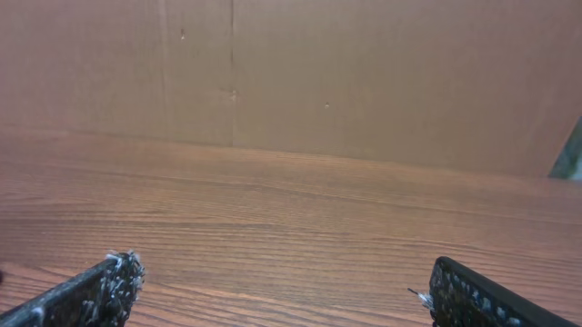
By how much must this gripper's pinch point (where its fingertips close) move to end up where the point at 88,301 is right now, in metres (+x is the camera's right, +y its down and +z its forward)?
(-0.047, -0.002, -0.026)

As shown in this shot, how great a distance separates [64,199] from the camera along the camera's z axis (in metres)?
0.432

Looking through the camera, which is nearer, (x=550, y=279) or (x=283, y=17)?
(x=550, y=279)

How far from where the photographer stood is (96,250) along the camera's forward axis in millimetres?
346

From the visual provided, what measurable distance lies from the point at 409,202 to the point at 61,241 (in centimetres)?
49.4

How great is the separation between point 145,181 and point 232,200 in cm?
15.9

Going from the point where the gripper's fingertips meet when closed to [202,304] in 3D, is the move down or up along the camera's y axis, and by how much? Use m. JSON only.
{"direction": "down", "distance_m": 0.106}

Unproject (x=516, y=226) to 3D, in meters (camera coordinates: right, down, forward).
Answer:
(0.345, 0.098, 0.441)

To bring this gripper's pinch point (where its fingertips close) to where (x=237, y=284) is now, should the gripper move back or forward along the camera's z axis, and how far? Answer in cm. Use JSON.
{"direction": "forward", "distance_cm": 21.8}

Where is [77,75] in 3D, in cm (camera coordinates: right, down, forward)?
(-44.7, -18.3, 62.0)

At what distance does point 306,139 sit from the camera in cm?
62.8

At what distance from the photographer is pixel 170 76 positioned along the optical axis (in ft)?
1.979

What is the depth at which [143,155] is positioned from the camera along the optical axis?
0.580 m

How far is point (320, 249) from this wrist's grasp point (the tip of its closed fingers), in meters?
0.289

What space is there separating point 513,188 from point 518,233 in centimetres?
16.7

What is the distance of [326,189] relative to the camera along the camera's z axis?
505mm

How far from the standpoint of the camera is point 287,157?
61.2cm

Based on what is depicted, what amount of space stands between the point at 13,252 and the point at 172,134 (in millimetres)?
363

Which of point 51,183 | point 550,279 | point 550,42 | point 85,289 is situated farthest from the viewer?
point 550,42

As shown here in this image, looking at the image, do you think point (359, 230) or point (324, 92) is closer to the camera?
point (359, 230)

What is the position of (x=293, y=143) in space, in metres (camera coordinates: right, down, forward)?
(0.010, -0.040, 0.634)

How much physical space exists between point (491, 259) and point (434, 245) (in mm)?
69

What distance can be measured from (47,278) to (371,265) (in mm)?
354

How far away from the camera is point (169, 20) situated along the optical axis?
559mm

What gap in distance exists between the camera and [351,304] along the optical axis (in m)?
0.300

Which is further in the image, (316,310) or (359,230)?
(359,230)

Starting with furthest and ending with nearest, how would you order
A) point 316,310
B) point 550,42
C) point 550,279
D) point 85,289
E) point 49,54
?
point 49,54, point 550,42, point 550,279, point 316,310, point 85,289
